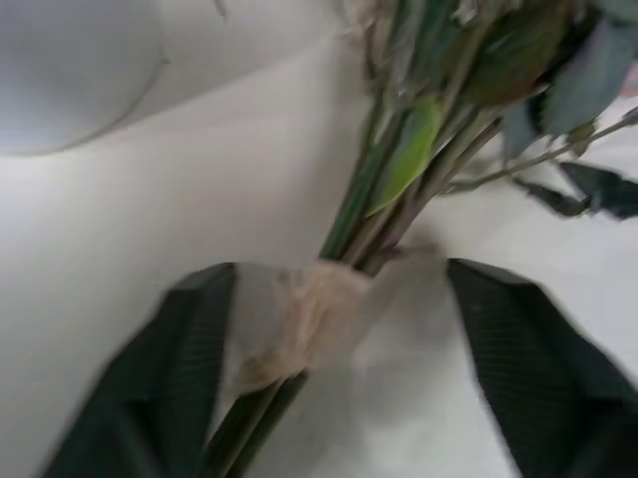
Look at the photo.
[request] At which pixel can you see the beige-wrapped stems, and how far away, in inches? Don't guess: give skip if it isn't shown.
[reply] (300, 321), 3.5 inches
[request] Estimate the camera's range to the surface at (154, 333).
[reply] 2.7 inches
